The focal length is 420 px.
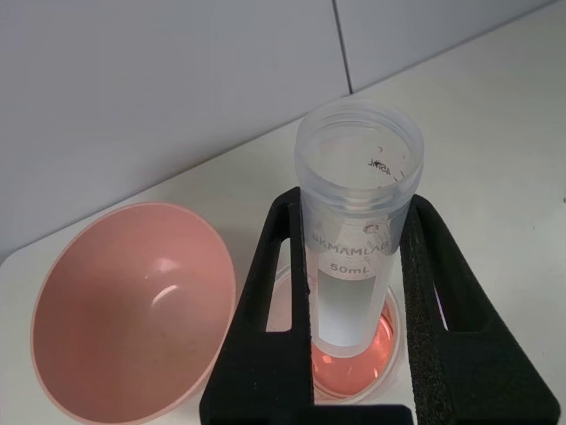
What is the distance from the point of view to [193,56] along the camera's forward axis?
0.30 m

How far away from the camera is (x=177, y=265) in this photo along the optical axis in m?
0.35

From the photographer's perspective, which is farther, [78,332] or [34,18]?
[78,332]

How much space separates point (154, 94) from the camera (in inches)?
12.69

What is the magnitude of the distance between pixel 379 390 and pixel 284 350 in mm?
252

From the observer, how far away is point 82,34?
264 mm

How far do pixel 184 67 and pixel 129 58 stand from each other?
3.8cm

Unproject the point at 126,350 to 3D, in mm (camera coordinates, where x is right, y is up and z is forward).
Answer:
(-122, -109, 338)

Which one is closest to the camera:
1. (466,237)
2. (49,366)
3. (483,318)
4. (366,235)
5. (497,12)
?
(483,318)

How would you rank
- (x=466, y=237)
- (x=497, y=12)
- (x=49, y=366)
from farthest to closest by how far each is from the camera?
1. (x=497, y=12)
2. (x=466, y=237)
3. (x=49, y=366)

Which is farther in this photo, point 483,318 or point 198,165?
point 198,165

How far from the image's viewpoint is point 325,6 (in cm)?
30.4

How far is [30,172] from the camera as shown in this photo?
13.60 inches

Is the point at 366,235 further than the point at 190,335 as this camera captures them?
No

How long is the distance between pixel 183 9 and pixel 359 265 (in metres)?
0.23

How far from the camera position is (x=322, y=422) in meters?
0.06

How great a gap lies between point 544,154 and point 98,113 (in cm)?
35.0

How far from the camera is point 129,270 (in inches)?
13.69

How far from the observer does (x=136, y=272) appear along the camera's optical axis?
0.35 meters

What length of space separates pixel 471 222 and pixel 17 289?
1.355ft

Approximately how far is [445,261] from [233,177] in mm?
316

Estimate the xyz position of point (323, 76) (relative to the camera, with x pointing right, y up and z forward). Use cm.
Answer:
(3.7, 11.9, 36.6)

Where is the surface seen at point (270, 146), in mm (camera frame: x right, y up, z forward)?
(-11, 62, 398)
